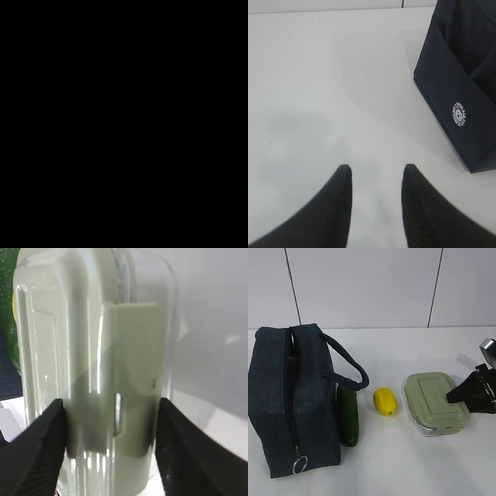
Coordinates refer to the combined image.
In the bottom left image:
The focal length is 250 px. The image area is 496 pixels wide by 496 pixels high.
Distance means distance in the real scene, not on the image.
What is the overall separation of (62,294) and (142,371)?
1.73 inches

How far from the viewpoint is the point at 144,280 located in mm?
147

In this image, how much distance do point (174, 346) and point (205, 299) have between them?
32 mm

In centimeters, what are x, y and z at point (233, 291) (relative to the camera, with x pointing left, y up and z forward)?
(-4.8, 3.5, 11.3)

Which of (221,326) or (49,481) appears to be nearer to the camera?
(49,481)

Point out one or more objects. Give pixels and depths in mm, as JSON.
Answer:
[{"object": "box", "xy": [96, 367], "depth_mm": 97}]

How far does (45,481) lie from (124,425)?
0.04 metres

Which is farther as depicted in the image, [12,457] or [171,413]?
[171,413]

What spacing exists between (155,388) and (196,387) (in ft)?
0.13

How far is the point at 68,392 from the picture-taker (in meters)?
0.11

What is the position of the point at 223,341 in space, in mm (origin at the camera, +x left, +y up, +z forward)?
(-47, 15, 122)

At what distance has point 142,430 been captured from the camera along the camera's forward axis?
0.11 meters

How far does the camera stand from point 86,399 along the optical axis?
0.10 m

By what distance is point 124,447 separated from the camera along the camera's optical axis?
0.11 meters

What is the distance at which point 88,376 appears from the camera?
10.2cm

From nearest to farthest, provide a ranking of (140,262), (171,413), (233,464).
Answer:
(233,464)
(171,413)
(140,262)

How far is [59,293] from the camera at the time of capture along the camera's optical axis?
10.1 cm

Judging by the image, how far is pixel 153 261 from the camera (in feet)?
0.47
